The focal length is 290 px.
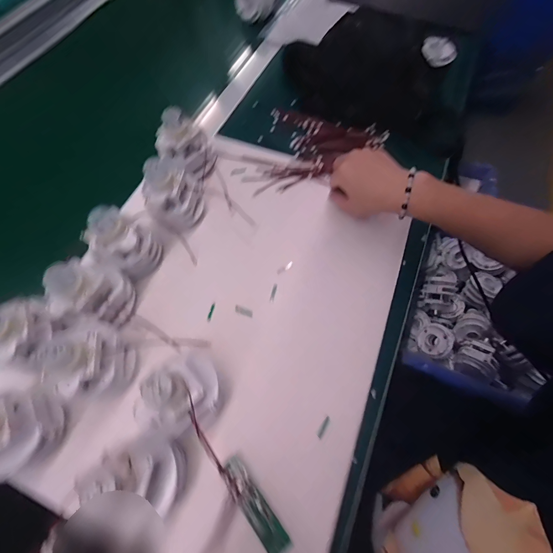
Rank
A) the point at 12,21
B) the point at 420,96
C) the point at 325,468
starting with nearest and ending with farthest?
the point at 325,468 → the point at 420,96 → the point at 12,21

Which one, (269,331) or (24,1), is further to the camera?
(24,1)

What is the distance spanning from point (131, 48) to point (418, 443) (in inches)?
46.83

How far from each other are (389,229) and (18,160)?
3.516 feet

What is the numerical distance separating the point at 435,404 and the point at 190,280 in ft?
1.418

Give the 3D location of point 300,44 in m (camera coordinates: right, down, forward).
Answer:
(0.041, -0.394, 0.497)

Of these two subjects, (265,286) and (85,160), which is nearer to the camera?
(265,286)

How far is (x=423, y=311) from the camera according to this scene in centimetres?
69.5

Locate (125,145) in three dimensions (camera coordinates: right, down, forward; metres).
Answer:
(-0.508, -0.439, 0.983)

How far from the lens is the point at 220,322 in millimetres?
359

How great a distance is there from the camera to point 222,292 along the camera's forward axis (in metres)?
0.369

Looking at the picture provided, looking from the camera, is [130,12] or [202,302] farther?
[130,12]

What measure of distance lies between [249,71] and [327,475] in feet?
2.956

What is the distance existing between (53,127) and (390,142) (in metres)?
0.989

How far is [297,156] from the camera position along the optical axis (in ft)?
1.428

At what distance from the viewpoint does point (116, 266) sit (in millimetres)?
322

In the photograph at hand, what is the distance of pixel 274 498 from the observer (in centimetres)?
28.4

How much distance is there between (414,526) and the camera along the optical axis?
0.254 metres

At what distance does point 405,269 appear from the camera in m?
0.359

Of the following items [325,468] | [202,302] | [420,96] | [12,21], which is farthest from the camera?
[12,21]

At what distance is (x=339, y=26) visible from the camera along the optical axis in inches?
17.70

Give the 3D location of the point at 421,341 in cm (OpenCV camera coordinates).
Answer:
(31.1, 13.9, 62.6)

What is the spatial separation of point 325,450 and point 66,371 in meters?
0.268
